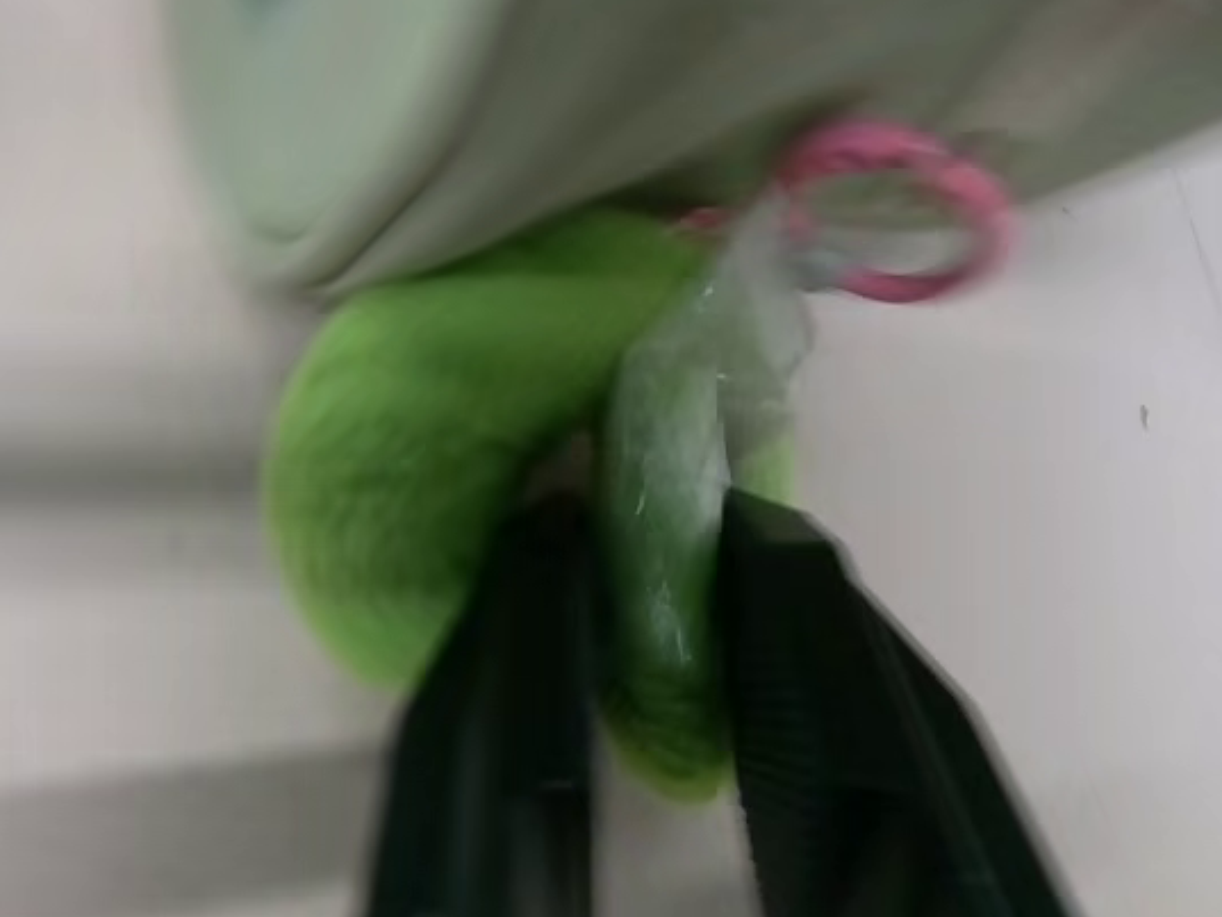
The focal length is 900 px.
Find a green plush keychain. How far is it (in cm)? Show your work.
Position in the image: (438, 424)
Edges: (300, 607), (556, 225)
Apparent size = √((556 − 300)² + (607 − 225)²) = 460 px
Actual size ≈ 4.7 cm
Depth = focal length × actual size / apparent size = 900 × 4.7 / 460 = 9.2 cm
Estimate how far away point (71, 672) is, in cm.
8.5
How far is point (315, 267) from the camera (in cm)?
9.3
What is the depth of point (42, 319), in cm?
8.9
